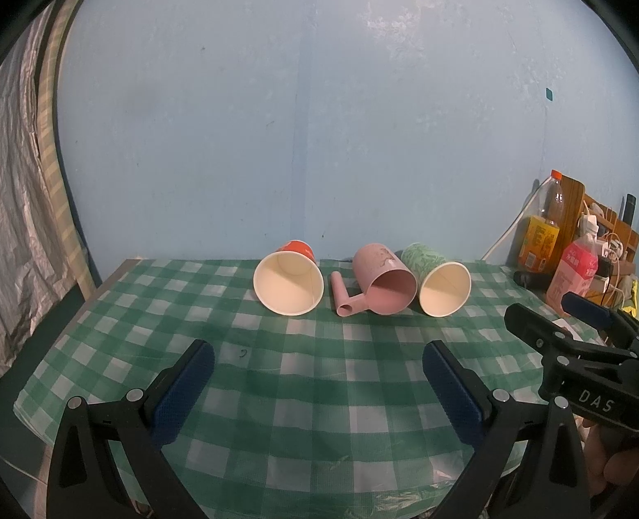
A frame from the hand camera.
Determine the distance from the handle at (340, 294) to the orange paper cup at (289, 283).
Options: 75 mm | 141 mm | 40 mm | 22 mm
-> 75 mm
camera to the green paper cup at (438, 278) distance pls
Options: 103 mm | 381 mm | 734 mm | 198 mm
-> 381 mm
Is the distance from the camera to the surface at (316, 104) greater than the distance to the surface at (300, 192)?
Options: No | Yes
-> No
